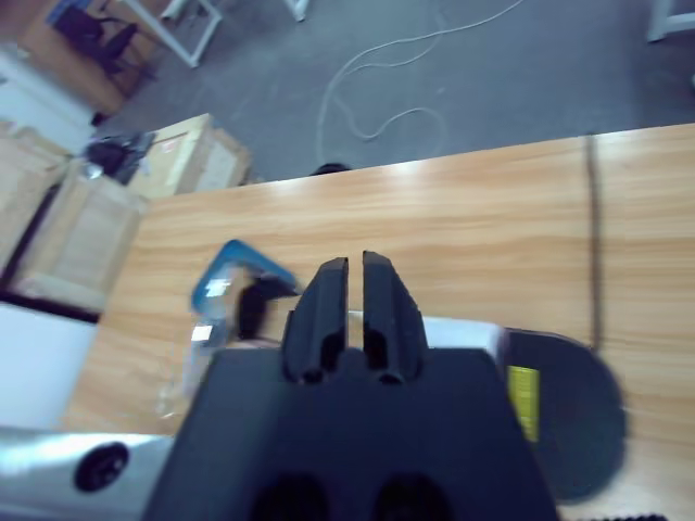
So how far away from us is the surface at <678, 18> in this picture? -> Roughly 115.0 centimeters.
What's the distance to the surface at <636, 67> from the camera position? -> Roughly 121.1 centimeters.
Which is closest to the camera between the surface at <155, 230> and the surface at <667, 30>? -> The surface at <155, 230>.
